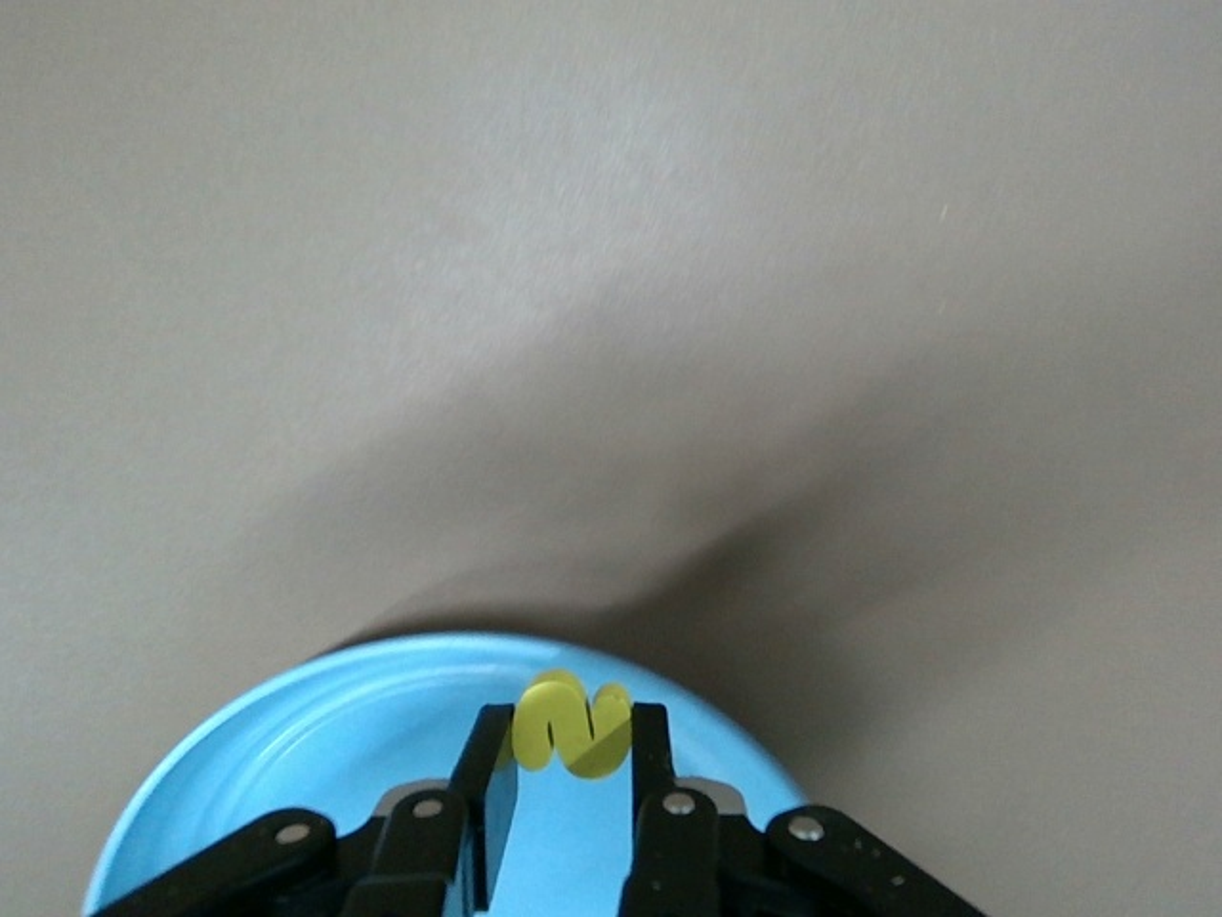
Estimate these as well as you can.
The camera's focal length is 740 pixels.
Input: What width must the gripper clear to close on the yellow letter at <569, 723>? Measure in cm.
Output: roughly 2.4 cm
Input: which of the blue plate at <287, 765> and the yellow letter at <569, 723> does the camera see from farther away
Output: the blue plate
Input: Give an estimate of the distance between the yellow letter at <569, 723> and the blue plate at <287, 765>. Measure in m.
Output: roughly 0.095 m
